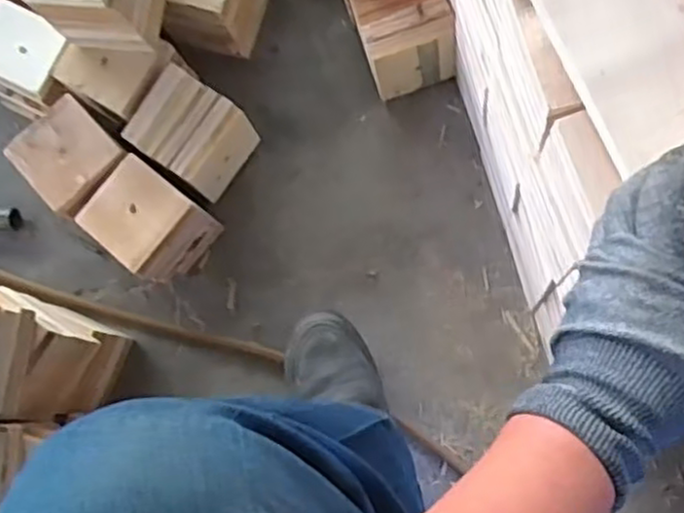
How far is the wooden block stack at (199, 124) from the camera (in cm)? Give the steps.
Edge pixels: (144, 97), (242, 167)
True span ≈ 12.9 cm
Span in the image = √((242 - 144)² + (167 - 97)²) = 120 px
Focal length ≈ 730 px
Distance from the camera = focal length × true span / span in the image = 730 × 12.9 / 120 = 78.5 cm
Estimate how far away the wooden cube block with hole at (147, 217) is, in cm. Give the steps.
Edge pixels: (100, 185), (196, 263)
True span ≈ 13.2 cm
Span in the image = √((196 - 100)² + (263 - 185)²) = 124 px
Distance from the camera = focal length × true span / span in the image = 730 × 13.2 / 124 = 77.7 cm
